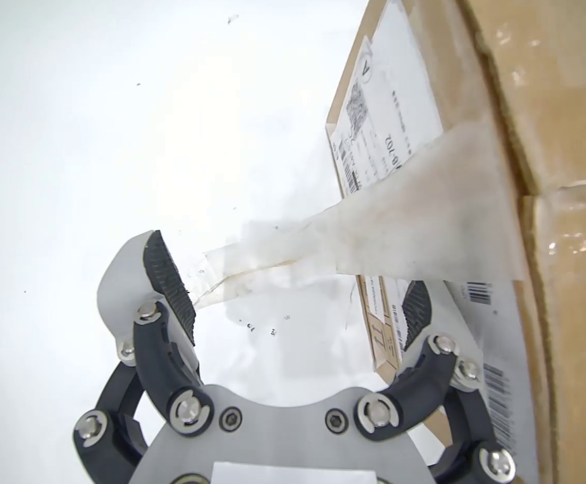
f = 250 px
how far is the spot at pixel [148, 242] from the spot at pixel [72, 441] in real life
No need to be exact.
Approximately 25 cm.

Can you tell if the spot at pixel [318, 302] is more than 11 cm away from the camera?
Yes.

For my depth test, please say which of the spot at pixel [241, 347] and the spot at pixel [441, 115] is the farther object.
The spot at pixel [241, 347].

